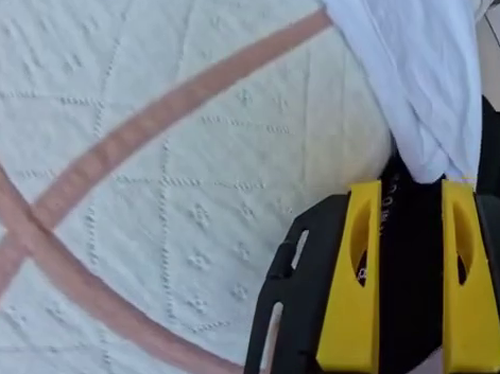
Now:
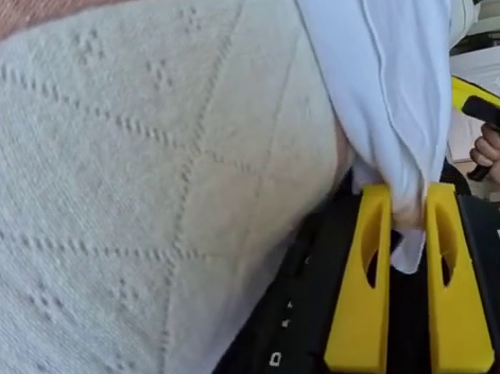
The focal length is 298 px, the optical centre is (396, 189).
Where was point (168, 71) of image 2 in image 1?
[282, 102]
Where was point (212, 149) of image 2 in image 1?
[311, 134]
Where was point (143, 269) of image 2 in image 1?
[288, 193]
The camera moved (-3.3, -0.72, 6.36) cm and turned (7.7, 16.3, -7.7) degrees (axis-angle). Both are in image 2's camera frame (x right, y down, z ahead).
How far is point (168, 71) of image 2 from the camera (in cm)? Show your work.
Match in image 1: (282, 102)
Lens distortion: too large to triangulate
Depth by eye ≈ 5.0 cm
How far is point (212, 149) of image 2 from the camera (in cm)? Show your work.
Match in image 1: (311, 134)
Lens distortion: too large to triangulate
Depth by eye ≈ 6.4 cm
